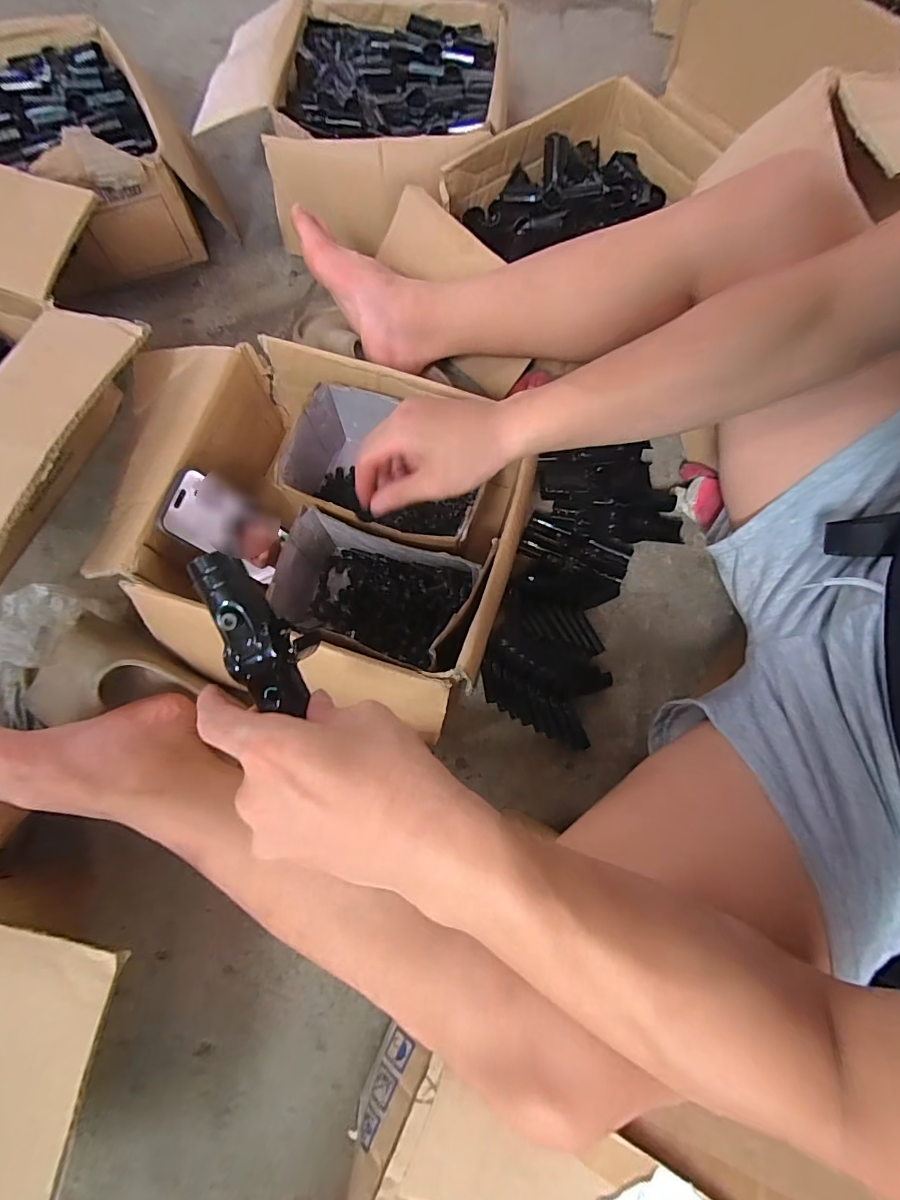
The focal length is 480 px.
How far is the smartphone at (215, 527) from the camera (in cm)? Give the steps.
Edges: (169, 493), (279, 550)
True size across the view ≈ 12.8 cm
Size in the image = √((279 − 169)² + (550 − 493)²) = 124 px
Distance from the camera = focal length × true size ÷ size in the image = 480 × 12.8 ÷ 124 = 49.5 cm
